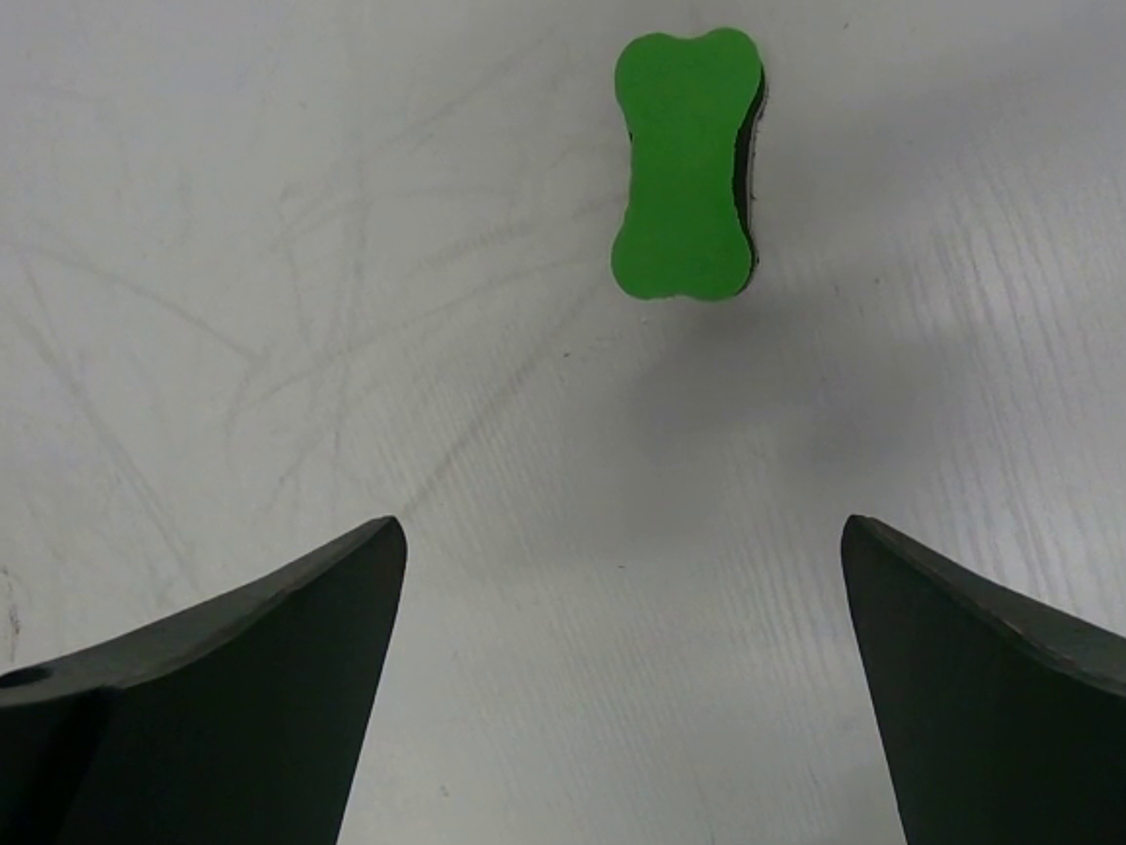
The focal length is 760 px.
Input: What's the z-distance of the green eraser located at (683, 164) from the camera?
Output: 21.1 cm
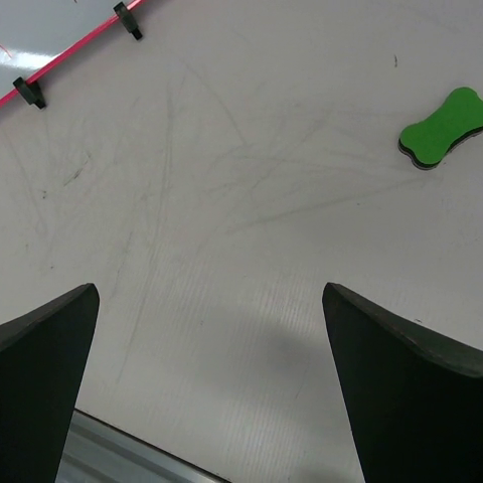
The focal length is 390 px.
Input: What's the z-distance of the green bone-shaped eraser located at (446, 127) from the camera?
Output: 32.9 cm
